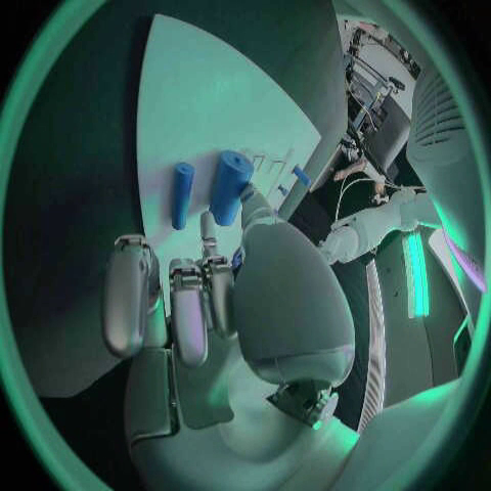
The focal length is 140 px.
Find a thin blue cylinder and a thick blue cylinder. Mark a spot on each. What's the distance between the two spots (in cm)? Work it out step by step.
Thin blue cylinder: at (182, 195), depth ≈ 10.1 cm
Thick blue cylinder: at (229, 186), depth ≈ 12.0 cm
Offset in the image plane ≈ 3.7 cm
Depth offset = 12.0 - 10.1 = 1.9 cm
Total distance = sqrt(offset in the image plane^2 + depth offset^2) = sqrt(3.7^2 + 1.9^2) = 4.2 cm
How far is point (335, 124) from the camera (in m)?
0.294
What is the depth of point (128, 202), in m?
0.081
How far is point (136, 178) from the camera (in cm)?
7.7
